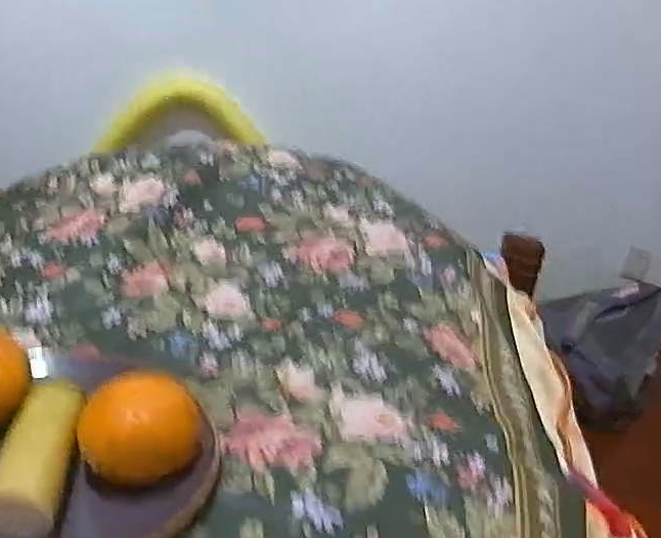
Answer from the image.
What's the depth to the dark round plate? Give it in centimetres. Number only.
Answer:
28
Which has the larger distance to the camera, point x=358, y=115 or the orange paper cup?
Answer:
no orange paper cup in view
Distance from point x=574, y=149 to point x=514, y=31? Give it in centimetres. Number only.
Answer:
33
